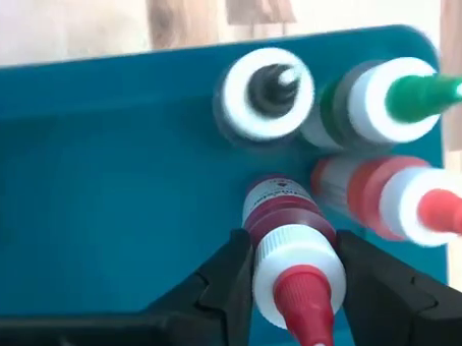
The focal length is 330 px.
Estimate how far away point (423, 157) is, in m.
0.147
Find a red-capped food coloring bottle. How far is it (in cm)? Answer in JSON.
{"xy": [287, 258], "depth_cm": 8.9}
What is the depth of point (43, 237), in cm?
19.0
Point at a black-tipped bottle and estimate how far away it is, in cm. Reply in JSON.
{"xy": [264, 94], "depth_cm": 9.6}
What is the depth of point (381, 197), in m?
0.124
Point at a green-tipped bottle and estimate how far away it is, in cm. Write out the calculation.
Pixel: (394, 105)
Edge pixels: (427, 76), (431, 115)
Size in the image = sqrt((431 - 427)^2 + (115 - 76)^2) = 39 px
Real size ≈ 1.1 cm
Distance from the camera = focal length * real size / size in the image = 330 * 1.1 / 39 = 9.3 cm
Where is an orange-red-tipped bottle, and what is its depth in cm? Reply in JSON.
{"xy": [414, 208], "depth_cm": 11.1}
